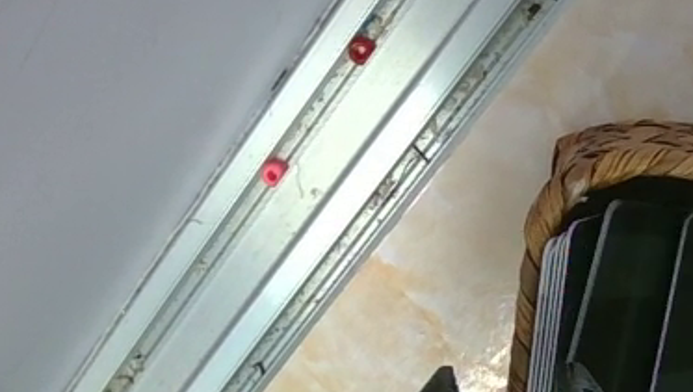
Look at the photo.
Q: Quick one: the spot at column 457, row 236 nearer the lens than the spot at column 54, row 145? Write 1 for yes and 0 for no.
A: 0
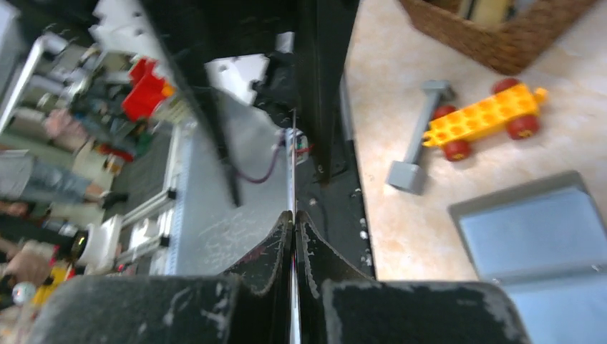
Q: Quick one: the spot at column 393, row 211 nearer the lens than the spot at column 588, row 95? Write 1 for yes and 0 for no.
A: 0
